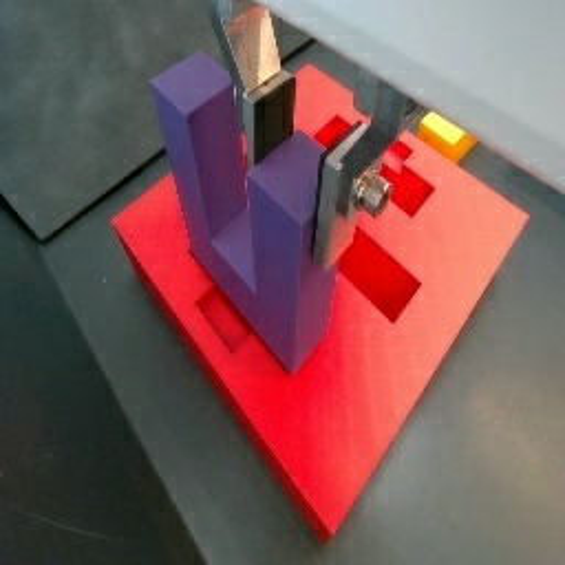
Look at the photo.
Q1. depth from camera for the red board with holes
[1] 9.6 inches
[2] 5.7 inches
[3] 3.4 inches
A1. 1

